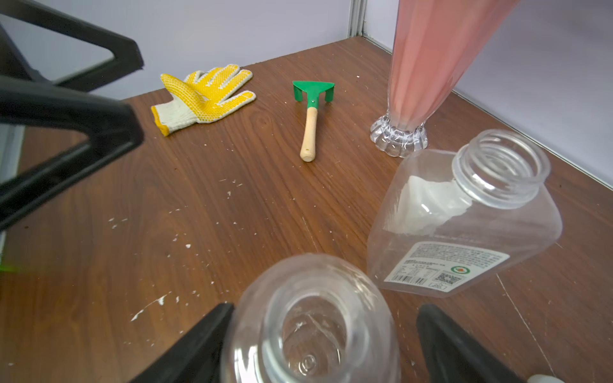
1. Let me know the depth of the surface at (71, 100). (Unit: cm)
Approx. 8.3cm
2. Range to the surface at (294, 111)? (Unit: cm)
Approx. 40.0cm
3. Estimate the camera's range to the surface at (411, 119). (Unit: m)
Approx. 0.315m
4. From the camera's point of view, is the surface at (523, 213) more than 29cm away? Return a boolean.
False
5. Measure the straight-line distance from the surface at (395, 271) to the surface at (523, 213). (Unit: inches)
Approx. 4.1in
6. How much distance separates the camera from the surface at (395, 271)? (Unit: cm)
Approx. 20.1cm
